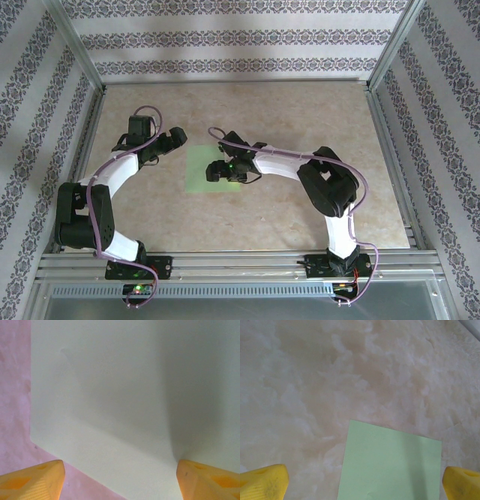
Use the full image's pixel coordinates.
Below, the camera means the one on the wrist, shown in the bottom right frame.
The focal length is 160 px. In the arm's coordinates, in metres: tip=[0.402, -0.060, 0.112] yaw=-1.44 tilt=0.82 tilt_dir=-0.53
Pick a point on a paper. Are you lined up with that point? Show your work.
Paper: pixel (390, 471)
Going straight down, the gripper lands at: (317, 458)
Offset right in the image ≈ 0.106 m
Offset up in the image ≈ -0.022 m
Image right, in the arm's axes = (cos(yaw), sin(yaw)) = (cos(-1.44), sin(-1.44)) = (0.130, -0.991)
Image up, in the arm's axes = (-sin(yaw), cos(yaw)) = (0.991, 0.130)
Move = offset right · image right + offset up · image up = 0.106 · (0.130, -0.991) + (-0.022) · (0.991, 0.130) = (-0.008, -0.108) m
Goal = tip + move = (0.402, -0.060) + (-0.008, -0.108) = (0.394, -0.168) m
Length of the move = √((-0.008)² + (-0.108)²) = 0.108 m
Lined up (within 0.02 m)? 0.108 ≥ 0.02, so no
